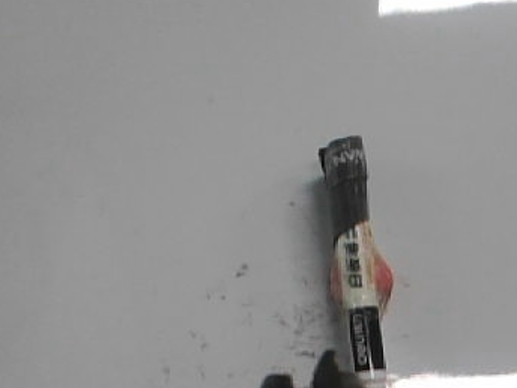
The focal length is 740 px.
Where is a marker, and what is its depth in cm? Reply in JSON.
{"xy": [362, 280], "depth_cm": 33.0}
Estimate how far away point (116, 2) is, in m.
0.393
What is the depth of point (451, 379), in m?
0.345
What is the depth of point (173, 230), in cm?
36.4
